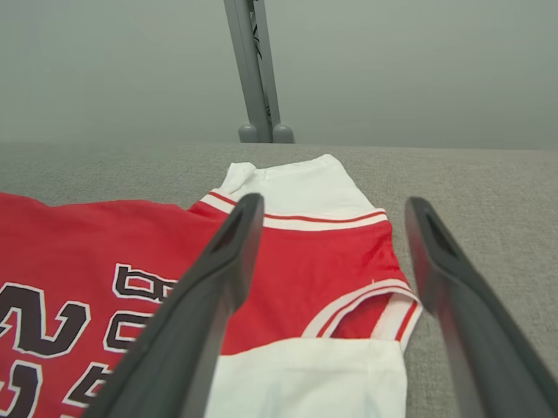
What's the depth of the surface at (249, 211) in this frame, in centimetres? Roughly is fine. 10cm
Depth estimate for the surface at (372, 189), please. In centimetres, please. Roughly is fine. 32cm
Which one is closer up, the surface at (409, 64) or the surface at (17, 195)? the surface at (17, 195)
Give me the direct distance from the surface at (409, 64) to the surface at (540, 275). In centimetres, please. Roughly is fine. 45cm
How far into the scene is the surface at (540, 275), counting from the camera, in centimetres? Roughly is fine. 22cm
